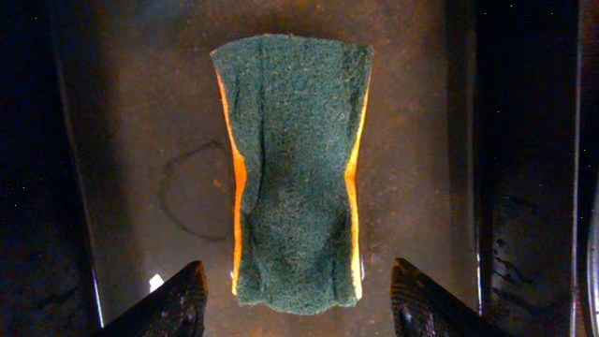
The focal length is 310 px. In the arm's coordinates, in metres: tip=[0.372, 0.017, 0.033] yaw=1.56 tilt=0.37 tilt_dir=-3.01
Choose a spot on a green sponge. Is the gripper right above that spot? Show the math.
Green sponge: at (294, 79)
Spot straight below the gripper: (298, 264)
Gap right in the picture ≈ -0.002 m
Gap up in the picture ≈ 0.062 m
Picture right, in the arm's axes = (cos(yaw), sin(yaw)) = (cos(1.56), sin(1.56)) = (0.011, 1.000)
Picture up, in the arm's axes = (-sin(yaw), cos(yaw)) = (-1.000, 0.011)
Move = gap right · picture right + gap up · picture up = -0.002 · (0.011, 1.000) + 0.062 · (-1.000, 0.011) = (-0.062, -0.001) m
Target = tip + move = (0.372, 0.017) + (-0.062, -0.001) = (0.310, 0.016) m
Distance to move = √((-0.062)² + (-0.001)²) = 0.062 m
Lined up (within 0.02 m)? 0.062 ≥ 0.02, so no
